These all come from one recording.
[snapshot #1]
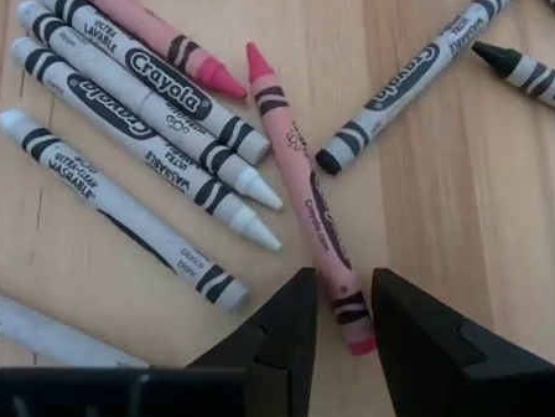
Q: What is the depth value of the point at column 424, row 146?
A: roughly 11.5cm
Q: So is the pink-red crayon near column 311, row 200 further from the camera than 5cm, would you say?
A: yes
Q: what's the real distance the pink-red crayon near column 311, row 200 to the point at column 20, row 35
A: roughly 9.8cm
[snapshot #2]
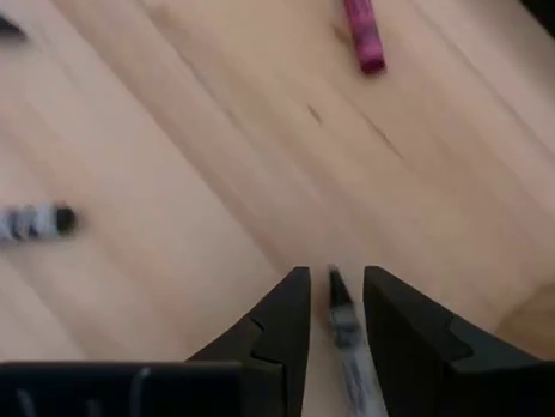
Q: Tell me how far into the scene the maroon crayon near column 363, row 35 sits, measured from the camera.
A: roughly 12.4cm
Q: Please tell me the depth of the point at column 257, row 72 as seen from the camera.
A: roughly 12.7cm
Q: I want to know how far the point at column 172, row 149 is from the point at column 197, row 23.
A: roughly 4.4cm
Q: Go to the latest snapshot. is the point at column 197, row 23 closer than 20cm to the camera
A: yes
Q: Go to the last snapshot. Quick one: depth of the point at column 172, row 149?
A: roughly 12.1cm
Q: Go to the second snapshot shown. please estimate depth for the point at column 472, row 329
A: roughly 6.6cm
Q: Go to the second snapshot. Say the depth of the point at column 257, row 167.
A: roughly 12.2cm
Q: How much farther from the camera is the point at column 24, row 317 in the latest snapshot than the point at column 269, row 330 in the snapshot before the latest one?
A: 4.1cm
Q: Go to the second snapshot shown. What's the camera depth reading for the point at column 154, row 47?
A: roughly 12.6cm
